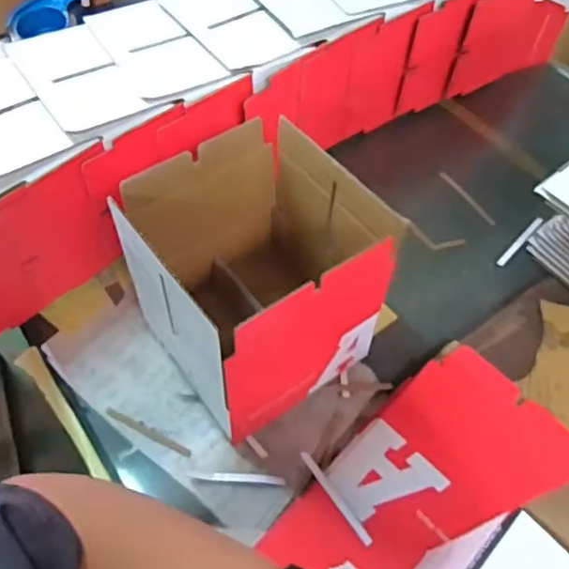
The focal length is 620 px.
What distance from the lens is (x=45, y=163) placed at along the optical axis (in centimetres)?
55.6

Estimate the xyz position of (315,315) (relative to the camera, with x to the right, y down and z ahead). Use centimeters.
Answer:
(2.4, 2.4, 50.0)

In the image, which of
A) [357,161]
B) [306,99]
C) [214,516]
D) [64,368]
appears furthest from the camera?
[357,161]

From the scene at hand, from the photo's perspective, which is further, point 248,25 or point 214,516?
point 248,25

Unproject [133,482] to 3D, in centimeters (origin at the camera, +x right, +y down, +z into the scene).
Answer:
(-14.5, 18.8, 59.6)

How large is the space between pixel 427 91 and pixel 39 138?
51.5 cm

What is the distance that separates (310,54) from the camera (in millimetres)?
671

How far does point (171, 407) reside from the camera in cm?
63.1

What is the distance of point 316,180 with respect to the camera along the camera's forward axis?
568mm

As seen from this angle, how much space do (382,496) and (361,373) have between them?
12.7 centimetres

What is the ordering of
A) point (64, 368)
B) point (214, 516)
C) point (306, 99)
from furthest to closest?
point (306, 99), point (64, 368), point (214, 516)

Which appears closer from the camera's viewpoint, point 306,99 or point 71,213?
point 71,213

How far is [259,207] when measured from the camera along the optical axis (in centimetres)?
66.4

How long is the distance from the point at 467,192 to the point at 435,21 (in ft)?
0.695

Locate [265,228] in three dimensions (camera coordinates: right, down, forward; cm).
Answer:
(-2.3, -6.5, 70.3)

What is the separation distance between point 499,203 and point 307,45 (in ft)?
1.023

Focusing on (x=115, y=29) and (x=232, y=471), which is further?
(x=115, y=29)

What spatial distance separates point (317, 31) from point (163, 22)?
0.172 metres

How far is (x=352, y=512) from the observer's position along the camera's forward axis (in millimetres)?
563

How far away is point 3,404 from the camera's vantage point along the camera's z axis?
137.8 centimetres

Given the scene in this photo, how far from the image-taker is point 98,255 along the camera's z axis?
691 mm

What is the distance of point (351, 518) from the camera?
56.2cm

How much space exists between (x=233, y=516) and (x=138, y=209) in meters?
0.296
